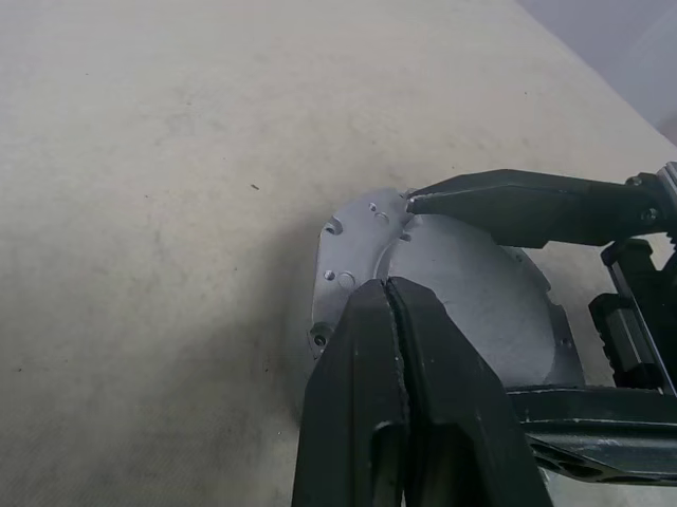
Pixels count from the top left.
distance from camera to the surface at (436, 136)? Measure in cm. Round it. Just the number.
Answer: 23
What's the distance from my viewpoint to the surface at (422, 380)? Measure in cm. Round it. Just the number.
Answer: 6
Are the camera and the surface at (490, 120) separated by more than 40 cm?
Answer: No.
